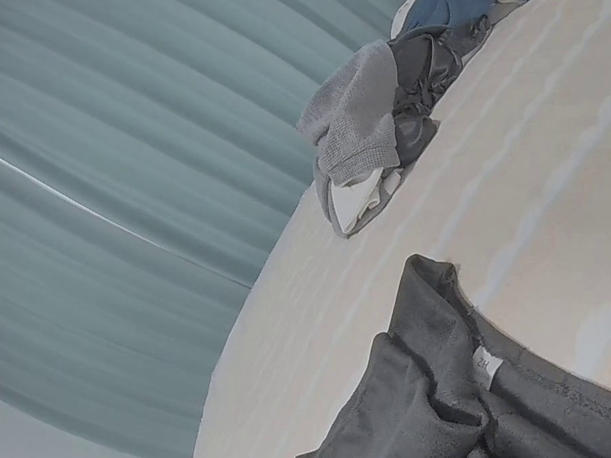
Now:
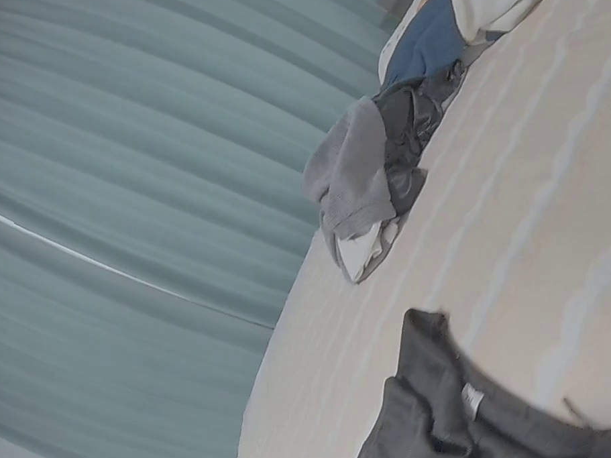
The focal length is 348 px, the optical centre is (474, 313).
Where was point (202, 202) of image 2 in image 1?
[192, 150]
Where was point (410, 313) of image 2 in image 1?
[413, 259]
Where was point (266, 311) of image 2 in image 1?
[248, 270]
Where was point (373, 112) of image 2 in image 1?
[387, 55]
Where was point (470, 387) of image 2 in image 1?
[485, 350]
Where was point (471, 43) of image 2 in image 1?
[502, 0]
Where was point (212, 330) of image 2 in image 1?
[188, 284]
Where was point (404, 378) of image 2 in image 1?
[398, 336]
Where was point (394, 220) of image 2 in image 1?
[396, 170]
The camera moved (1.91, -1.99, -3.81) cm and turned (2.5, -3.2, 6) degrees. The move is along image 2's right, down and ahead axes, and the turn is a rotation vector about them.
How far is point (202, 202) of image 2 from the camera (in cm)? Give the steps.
Same point in image 1: (192, 150)
Lens distortion: too large to triangulate
Depth by eye ≈ 126.8 cm
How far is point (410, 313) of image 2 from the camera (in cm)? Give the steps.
Same point in image 1: (413, 259)
Lens distortion: small
Corrected for the turn = (413, 259) rotated by (-2.5, 3.2, -6) degrees = (429, 280)
Disparity in y = 280 - 313 = -33 px
Pixels from centre = 280 - 313 = -33 px
Depth = (focal length · move down - pixels from centre · move ahead) / disparity = (348 · (-1.99) - (-33) · (-3.81)) / (-33) = (-692.52 - 125.73) / (-33) = -818.25 / (-33) = 24.8 cm
